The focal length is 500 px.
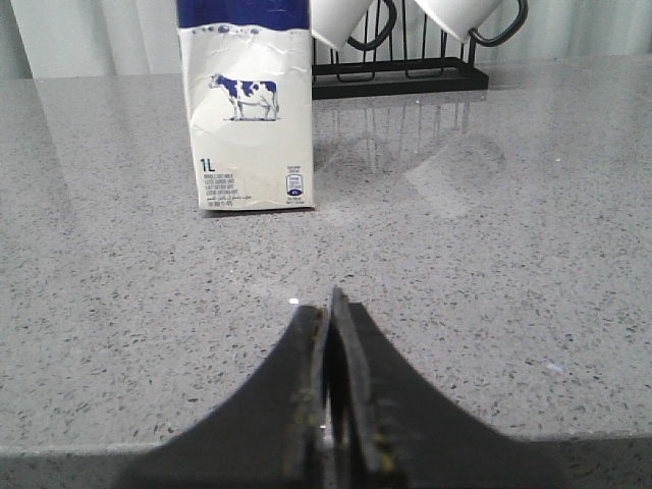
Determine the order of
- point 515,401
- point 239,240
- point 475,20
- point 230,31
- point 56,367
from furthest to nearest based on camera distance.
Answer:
point 475,20, point 239,240, point 230,31, point 56,367, point 515,401

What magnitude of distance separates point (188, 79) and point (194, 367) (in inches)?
6.33

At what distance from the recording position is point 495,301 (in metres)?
0.234

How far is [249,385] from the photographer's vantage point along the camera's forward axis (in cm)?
8.0

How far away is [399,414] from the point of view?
71 mm

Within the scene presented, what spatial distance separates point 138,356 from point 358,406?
0.160 metres

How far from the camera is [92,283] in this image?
0.849 ft

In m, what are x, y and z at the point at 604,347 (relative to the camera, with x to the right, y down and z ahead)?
(0.113, 0.051, 0.205)

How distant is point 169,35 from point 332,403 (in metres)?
0.707

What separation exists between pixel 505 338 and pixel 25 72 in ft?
2.573

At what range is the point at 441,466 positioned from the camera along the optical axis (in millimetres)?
59

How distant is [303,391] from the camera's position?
78 mm

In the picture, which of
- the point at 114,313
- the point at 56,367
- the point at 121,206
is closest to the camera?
the point at 56,367

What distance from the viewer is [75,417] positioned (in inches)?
7.21

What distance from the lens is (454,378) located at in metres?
0.193

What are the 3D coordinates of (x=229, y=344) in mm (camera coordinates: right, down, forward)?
(-42, 53, 214)

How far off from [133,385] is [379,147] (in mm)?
293

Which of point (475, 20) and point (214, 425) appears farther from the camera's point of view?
point (475, 20)

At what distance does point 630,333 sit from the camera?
0.212m

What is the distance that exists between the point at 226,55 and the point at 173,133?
0.742ft

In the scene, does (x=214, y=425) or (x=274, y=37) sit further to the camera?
(x=274, y=37)

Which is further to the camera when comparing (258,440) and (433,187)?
(433,187)

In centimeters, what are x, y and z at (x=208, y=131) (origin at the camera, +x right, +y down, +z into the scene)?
(-7.0, -5.3, 29.4)
